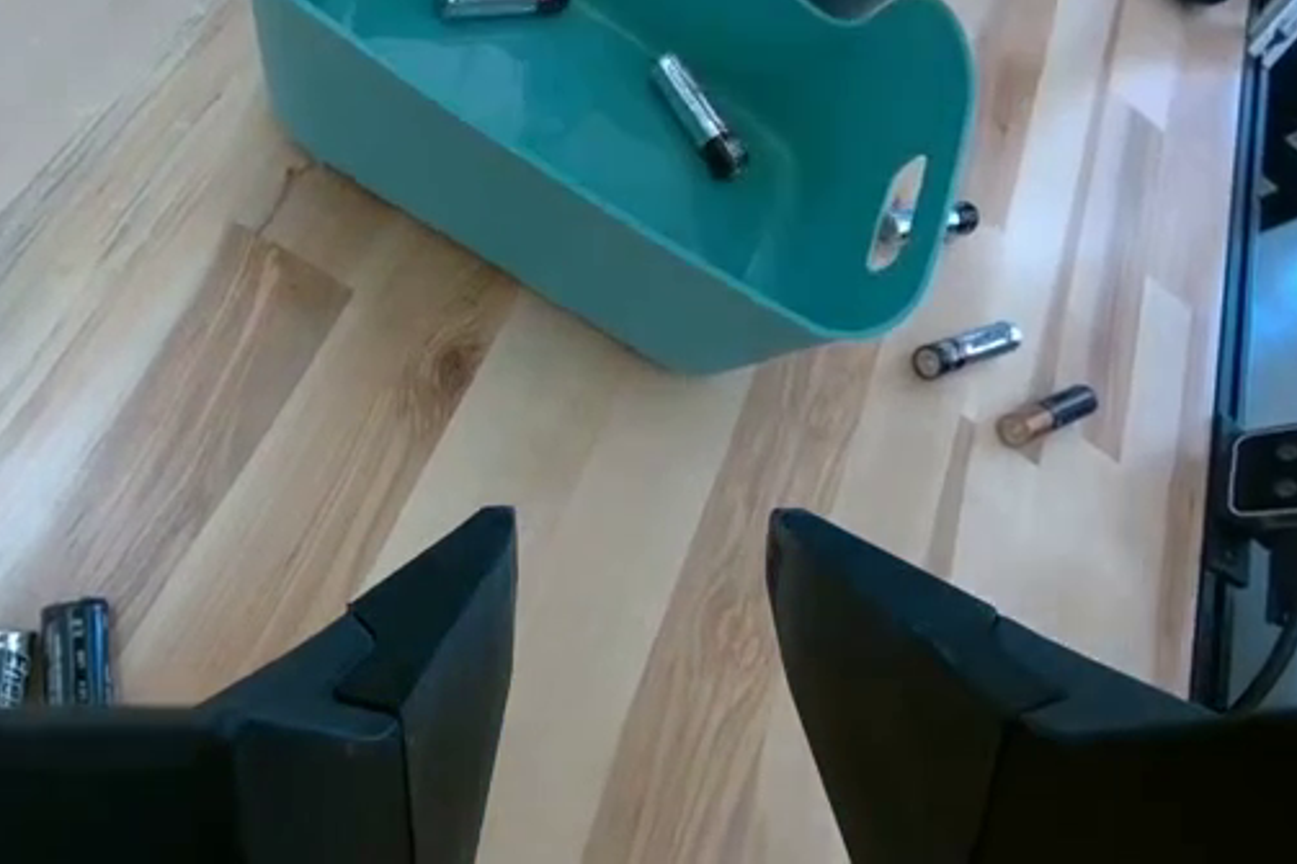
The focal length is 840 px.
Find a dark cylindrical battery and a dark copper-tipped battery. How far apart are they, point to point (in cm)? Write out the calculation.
Dark cylindrical battery: pixel (73, 620), depth ≈ 20.2 cm
Dark copper-tipped battery: pixel (725, 156), depth ≈ 31.5 cm
Offset in the image plane ≈ 23.3 cm
Depth offset = 31.5 - 20.2 = 11.3 cm
Distance = √(offset in the image plane² + depth offset²) = √(23.3² + 11.3²) = 25.9 cm
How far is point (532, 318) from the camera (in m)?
0.282
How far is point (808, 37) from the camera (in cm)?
30.2
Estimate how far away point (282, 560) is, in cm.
23.1
